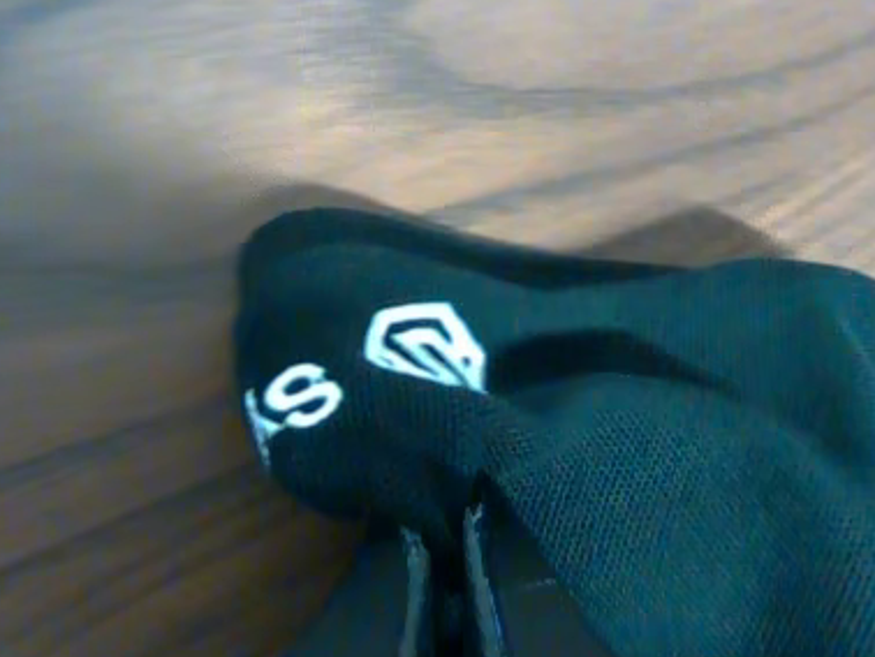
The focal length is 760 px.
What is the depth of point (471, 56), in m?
0.140
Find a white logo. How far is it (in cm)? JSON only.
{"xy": [422, 345], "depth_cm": 10.4}
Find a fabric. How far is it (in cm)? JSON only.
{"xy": [725, 424], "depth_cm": 10.5}
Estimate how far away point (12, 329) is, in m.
0.102
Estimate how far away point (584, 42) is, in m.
0.151
